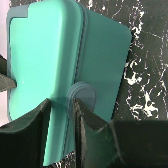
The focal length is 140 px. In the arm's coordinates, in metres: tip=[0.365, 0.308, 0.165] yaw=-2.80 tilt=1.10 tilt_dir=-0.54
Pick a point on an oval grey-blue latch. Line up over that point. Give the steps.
Oval grey-blue latch: pixel (85, 97)
Spot straight below the gripper: (64, 100)
Gap right in the picture ≈ 0.009 m
Gap up in the picture ≈ 0.002 m
Picture right, in the arm's axes = (cos(yaw), sin(yaw)) = (cos(-2.80), sin(-2.80)) = (-0.942, -0.335)
Picture up, in the arm's axes = (-sin(yaw), cos(yaw)) = (0.335, -0.942)
Move = gap right * picture right + gap up * picture up = 0.009 * (-0.942, -0.335) + 0.002 * (0.335, -0.942) = (-0.008, -0.005) m
Target = tip + move = (0.365, 0.308) + (-0.008, -0.005) = (0.357, 0.303) m
Distance to move = sqrt((-0.008)^2 + (-0.005)^2) = 0.009 m
Lined up before the move (within 0.02 m)? 0.009 < 0.02, so yes
